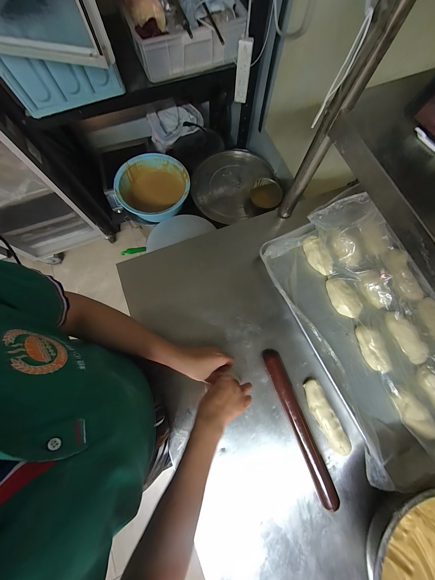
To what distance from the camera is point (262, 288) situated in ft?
1.782

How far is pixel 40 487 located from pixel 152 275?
0.472m

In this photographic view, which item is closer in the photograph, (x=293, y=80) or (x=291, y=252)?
(x=291, y=252)

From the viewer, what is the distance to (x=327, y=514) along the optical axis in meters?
0.440

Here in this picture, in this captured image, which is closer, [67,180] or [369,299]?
[369,299]

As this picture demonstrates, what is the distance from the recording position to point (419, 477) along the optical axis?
0.425 metres

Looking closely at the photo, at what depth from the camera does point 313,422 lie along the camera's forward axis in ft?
1.611

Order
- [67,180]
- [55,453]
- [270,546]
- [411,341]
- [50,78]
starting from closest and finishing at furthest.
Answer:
1. [55,453]
2. [270,546]
3. [411,341]
4. [50,78]
5. [67,180]

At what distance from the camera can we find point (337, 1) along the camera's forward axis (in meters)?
0.595

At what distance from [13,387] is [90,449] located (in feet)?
0.291

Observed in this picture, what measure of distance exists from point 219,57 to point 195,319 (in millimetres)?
1006

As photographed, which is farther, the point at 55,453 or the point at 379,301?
the point at 379,301

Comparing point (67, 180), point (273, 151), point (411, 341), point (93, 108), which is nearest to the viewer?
point (411, 341)

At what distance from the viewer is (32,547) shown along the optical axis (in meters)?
0.133

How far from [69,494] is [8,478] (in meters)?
0.046

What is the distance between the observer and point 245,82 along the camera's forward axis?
34.05 inches

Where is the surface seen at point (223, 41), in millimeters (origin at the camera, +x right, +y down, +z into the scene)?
(23, -909, 747)

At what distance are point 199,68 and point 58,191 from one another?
817mm

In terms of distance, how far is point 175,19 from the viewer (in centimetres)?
71.1

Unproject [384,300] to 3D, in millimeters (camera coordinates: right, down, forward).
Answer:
(428, 26, 522)

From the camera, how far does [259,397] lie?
0.493 meters

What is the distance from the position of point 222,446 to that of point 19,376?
0.434 m

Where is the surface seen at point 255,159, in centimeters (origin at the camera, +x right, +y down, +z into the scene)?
(21.1, -73.4, 114.4)
